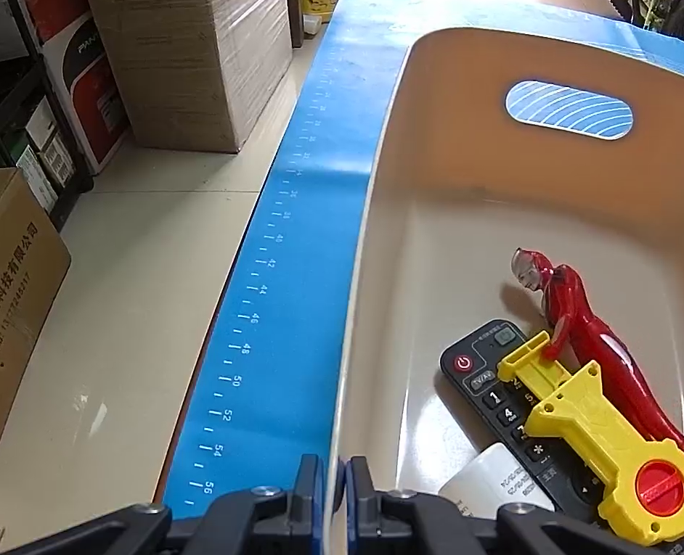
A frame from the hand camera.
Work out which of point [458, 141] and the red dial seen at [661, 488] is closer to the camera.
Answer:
red dial seen at [661, 488]
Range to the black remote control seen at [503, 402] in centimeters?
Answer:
23.6
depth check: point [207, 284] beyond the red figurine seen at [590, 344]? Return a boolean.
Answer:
True
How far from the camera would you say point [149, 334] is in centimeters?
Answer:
81.1
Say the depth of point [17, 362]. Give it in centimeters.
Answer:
74.3
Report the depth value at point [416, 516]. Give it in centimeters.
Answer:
9.2
